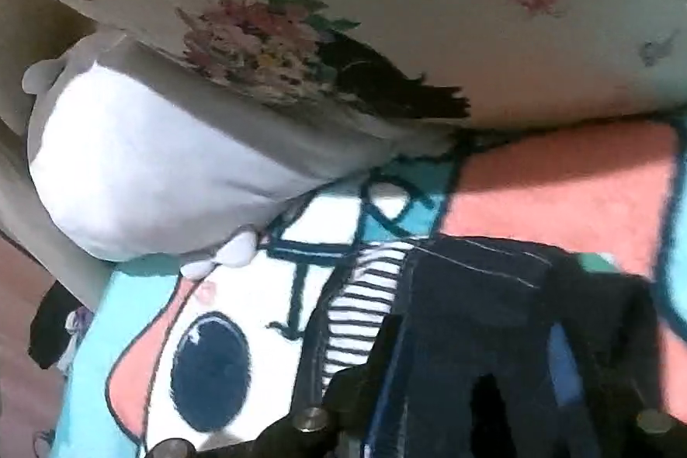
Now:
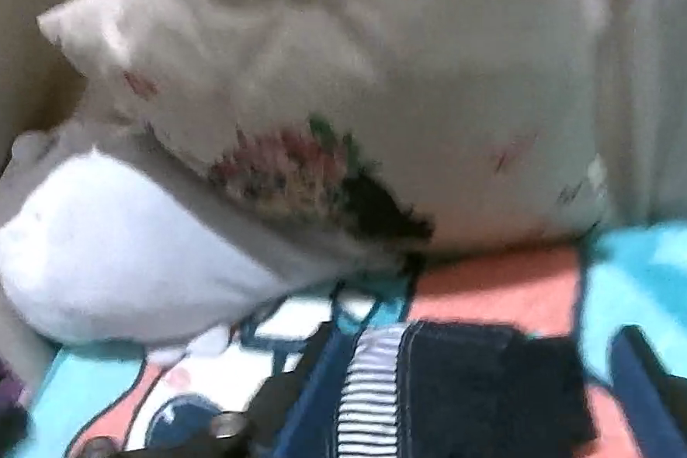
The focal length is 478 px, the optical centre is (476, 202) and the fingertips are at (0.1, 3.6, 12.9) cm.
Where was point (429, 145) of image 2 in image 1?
out of view
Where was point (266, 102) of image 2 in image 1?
out of view
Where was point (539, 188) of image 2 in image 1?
[605, 40]
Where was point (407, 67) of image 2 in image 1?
out of view
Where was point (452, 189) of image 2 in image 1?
[470, 46]
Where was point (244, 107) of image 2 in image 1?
out of view
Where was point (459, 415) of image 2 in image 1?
[461, 383]
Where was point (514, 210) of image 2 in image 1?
[575, 72]
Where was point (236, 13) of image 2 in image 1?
out of view
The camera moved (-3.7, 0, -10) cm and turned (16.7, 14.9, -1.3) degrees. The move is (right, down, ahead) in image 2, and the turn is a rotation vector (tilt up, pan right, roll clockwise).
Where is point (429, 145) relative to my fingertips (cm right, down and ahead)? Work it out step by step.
Same point in image 1: out of view, so can't triangulate
Estimated depth ≈ 26.4 cm
Right of the camera = (x − centre x) × depth ÷ focal length = (429 − 476) × 26.4 ÷ 478 = -2.6 cm
Down from the camera = (y − centre y) × depth ÷ focal length = (145 − 202) × 26.4 ÷ 478 = -3.1 cm
Offset = (right, down, depth) − fingertips = (-2.6, -3.1, 26.4) − (0.1, 3.6, 12.9) = (-2.7, -6.7, 13.5) cm
Between the fingers? no
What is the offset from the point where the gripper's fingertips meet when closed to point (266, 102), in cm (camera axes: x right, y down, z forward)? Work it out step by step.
Same point in image 1: out of view, so can't triangulate
Estimated depth ≈ 23.6 cm
Right of the camera ≈ -11.3 cm
Down from the camera ≈ -5.4 cm
Offset = (right, down, depth) − fingertips = (-11.3, -5.4, 23.6) − (0.1, 3.6, 12.9) = (-11.4, -9.0, 10.7) cm
Between the fingers? no
